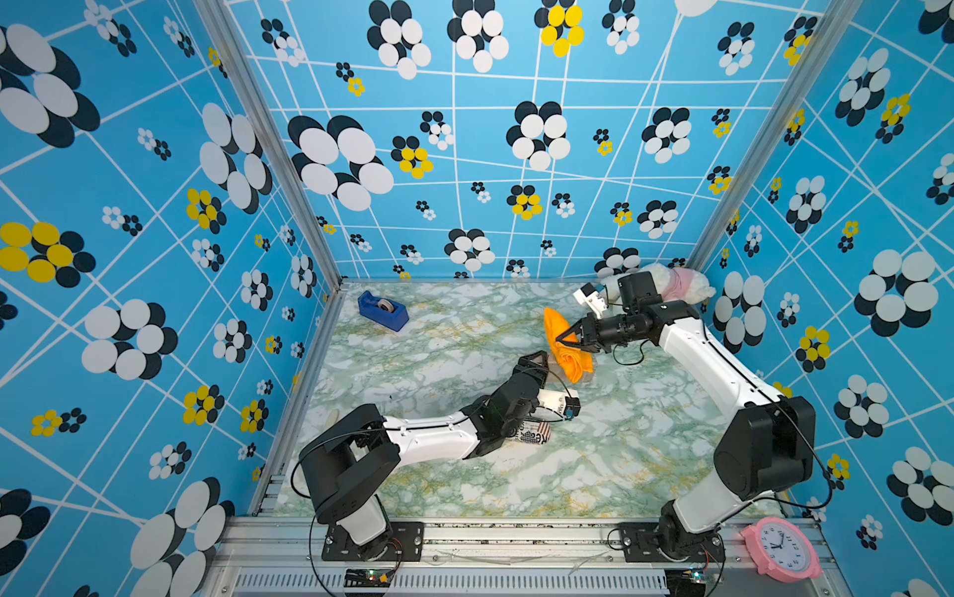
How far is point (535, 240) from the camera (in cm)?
114.9
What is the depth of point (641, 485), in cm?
82.5
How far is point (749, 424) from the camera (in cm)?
43.7
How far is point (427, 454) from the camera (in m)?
0.54
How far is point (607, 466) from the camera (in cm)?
85.0
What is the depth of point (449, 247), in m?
1.17
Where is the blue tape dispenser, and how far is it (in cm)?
(392, 315), 107.1 cm
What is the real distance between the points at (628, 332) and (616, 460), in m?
0.35
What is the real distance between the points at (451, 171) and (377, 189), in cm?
21.8
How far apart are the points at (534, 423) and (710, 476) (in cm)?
39.6
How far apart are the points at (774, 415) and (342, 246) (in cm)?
113.5
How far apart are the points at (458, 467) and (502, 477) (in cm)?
10.3
